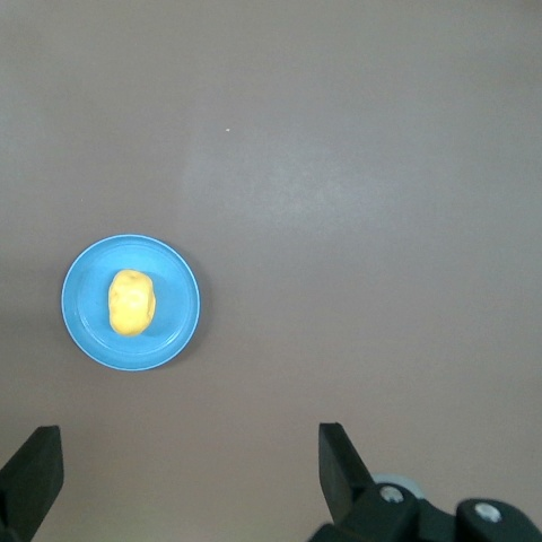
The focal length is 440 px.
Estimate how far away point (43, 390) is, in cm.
66.3
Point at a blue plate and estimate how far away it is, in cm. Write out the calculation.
Pixel: (85, 294)
Opposite edges: (62, 302), (199, 302)
Span in pixels = 199 - 62 = 137 px
Real span ~ 19.7 cm
Depth = focal length * real span / span in pixels = 440 * 19.7 / 137 = 63.3 cm
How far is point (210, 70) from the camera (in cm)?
61.0
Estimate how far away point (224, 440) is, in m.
0.67
